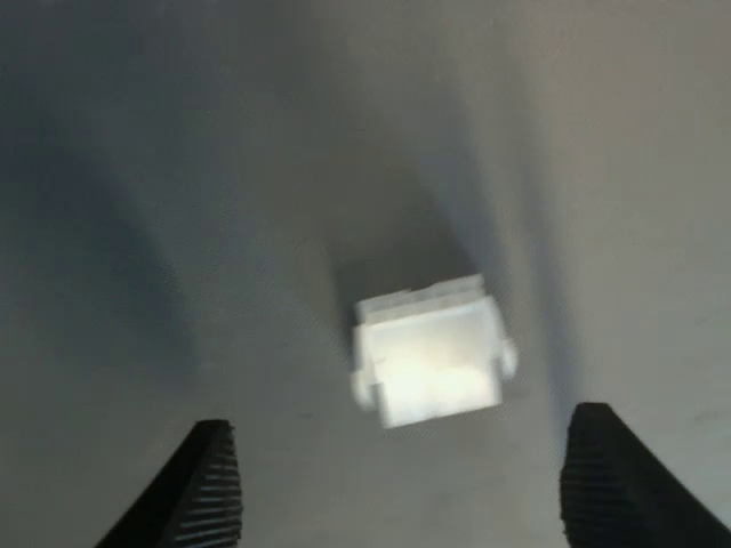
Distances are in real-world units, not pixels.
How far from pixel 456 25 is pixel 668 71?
0.040 m

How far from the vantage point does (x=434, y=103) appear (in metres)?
0.123

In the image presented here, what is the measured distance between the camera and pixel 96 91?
0.116 m

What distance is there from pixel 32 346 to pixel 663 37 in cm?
13.0

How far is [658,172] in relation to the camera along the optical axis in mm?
133

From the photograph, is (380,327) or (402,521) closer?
(380,327)

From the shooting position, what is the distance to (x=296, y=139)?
0.404 ft

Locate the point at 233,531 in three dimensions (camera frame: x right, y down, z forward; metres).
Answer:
(-0.022, 0.041, 0.113)

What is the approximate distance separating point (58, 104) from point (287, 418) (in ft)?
0.252

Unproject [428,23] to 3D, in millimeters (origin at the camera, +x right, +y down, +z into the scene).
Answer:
(10, -42, 117)

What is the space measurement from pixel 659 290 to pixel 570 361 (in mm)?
24

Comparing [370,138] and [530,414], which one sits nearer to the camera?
[370,138]

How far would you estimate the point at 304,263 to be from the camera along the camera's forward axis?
0.134 meters

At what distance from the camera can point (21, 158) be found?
120 millimetres

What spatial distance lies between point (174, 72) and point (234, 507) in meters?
0.073

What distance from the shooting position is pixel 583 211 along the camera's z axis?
135 mm

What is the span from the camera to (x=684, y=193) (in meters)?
0.136

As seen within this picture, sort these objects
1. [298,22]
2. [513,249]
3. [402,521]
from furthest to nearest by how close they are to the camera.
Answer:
[402,521]
[513,249]
[298,22]

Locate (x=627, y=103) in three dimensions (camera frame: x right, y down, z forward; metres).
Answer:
(0.047, -0.031, 0.127)

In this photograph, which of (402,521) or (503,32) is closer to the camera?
(503,32)

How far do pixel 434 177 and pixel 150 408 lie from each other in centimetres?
7.6

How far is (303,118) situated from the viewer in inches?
4.78

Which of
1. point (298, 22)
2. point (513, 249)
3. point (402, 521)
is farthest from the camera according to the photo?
point (402, 521)
